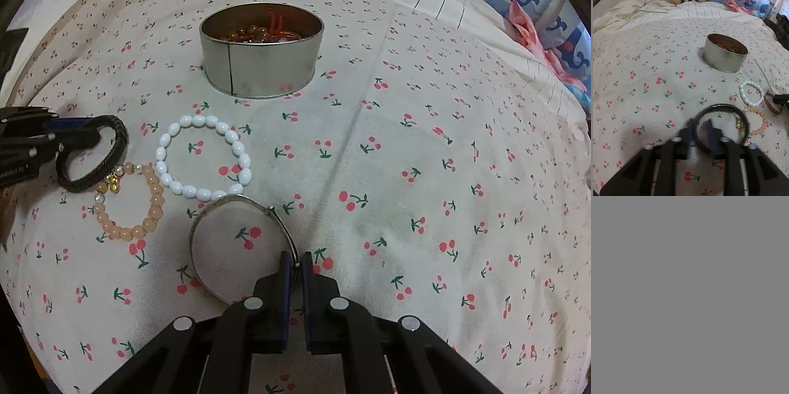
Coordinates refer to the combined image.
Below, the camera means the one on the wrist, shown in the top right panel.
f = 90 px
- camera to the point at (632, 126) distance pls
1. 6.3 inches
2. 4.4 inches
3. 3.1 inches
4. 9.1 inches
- 2. 4.4 inches
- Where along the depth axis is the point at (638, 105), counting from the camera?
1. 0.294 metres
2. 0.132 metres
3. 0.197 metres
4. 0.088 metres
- 2. 0.132 metres
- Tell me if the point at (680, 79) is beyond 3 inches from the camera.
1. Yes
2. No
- 1. Yes
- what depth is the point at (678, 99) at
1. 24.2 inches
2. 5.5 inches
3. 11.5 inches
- 2. 5.5 inches
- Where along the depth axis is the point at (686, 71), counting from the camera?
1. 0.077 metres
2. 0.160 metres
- 2. 0.160 metres
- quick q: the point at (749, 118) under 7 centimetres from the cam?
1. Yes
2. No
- 2. No
